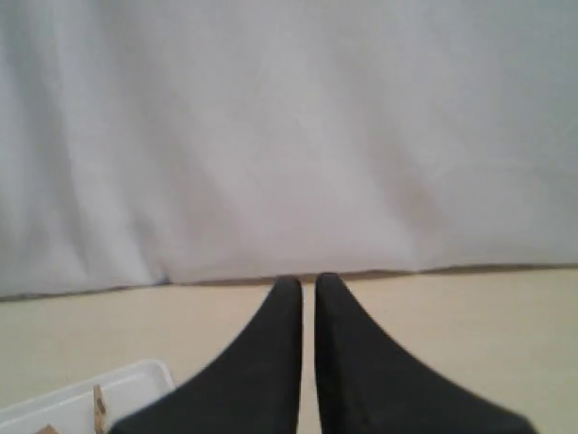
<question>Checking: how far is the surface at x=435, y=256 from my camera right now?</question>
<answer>66.4 centimeters</answer>
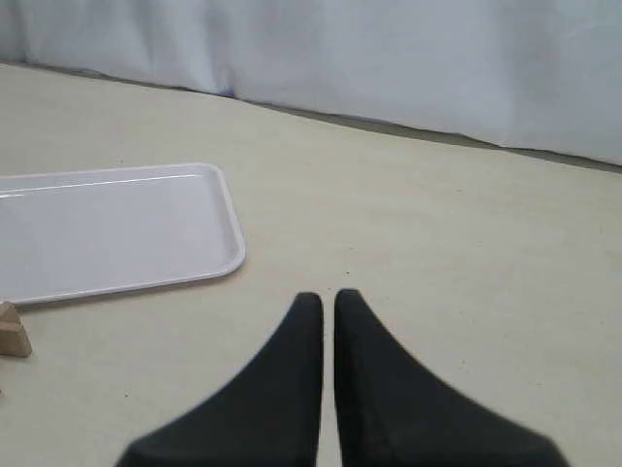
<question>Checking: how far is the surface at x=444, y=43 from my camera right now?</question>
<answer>57.0 centimeters</answer>
